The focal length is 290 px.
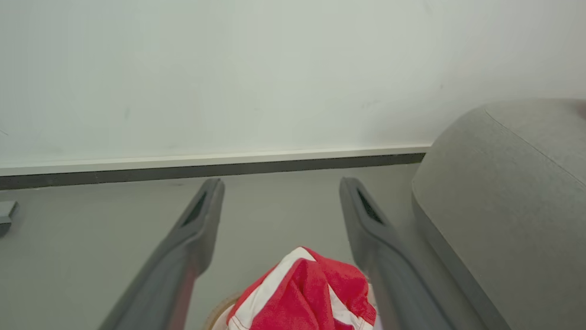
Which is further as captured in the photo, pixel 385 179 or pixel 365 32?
pixel 385 179

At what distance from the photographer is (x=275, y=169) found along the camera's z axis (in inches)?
31.96

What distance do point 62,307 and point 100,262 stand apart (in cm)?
9.5

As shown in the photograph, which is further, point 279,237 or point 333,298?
point 279,237

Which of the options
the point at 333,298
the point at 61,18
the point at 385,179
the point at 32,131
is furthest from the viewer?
the point at 385,179

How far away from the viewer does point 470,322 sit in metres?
0.537

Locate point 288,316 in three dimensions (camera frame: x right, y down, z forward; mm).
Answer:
(-5, 196, 375)

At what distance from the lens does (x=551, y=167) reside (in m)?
0.418

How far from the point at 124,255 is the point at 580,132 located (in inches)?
32.14

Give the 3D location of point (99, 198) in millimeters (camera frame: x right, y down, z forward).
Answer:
(-462, 80, 660)

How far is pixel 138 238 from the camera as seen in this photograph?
596 mm

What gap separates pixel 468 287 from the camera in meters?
0.540

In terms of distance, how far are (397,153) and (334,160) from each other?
0.195 metres

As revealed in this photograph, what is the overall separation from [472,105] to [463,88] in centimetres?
8.1

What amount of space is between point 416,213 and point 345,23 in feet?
1.439

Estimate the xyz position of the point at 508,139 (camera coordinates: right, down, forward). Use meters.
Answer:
(0.342, -0.040, 0.474)

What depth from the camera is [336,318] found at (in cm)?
40.0

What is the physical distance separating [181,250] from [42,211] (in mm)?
756

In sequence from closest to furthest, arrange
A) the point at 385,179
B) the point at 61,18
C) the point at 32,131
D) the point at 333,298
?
the point at 333,298 < the point at 61,18 < the point at 32,131 < the point at 385,179

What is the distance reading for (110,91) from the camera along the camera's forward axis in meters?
0.567

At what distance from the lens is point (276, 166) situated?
804 millimetres

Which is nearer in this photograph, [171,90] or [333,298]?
[333,298]

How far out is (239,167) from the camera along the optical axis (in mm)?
775
